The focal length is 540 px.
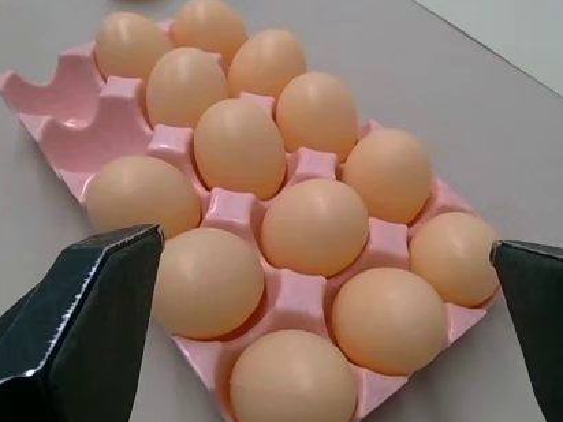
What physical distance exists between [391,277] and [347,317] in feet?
0.070

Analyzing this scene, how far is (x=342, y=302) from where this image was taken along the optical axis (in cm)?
19.6

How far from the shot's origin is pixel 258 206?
22.1 centimetres

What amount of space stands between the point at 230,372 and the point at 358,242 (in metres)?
0.068

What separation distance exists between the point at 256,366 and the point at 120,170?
0.091 m

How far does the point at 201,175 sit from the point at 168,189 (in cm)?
2.7

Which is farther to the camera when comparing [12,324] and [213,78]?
[213,78]

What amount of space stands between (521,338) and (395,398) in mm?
125

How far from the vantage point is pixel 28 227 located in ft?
0.802

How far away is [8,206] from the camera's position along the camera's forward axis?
0.251m

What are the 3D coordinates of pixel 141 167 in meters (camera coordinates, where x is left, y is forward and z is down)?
(0.054, 0.209, -0.017)

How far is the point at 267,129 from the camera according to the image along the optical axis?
0.230 metres

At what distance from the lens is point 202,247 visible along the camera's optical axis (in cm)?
18.7

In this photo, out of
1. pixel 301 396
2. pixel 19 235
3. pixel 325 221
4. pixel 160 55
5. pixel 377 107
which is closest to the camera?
pixel 301 396

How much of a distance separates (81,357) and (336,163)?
0.618 ft

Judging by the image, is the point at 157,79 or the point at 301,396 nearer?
the point at 301,396

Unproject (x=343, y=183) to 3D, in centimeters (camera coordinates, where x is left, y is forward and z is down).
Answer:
(-2.5, 21.5, -1.1)

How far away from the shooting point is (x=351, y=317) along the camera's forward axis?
190 mm

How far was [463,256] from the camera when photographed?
7.95 inches

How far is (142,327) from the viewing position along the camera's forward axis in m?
0.090

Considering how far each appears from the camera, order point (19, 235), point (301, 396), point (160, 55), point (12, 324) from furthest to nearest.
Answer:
point (160, 55) → point (19, 235) → point (301, 396) → point (12, 324)

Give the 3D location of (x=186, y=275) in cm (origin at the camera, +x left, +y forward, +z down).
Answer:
(3.1, 17.9, 2.1)

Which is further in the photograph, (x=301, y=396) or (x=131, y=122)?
(x=131, y=122)
